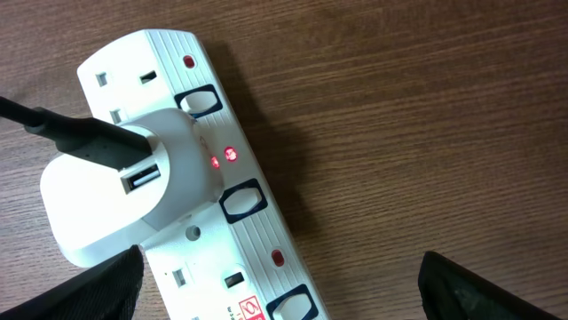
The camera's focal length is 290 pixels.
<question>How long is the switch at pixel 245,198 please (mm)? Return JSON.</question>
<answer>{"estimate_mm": 17}</answer>
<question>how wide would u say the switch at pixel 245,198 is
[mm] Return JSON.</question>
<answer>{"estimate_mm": 11}</answer>
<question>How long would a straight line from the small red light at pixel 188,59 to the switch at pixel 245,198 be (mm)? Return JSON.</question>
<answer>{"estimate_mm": 79}</answer>
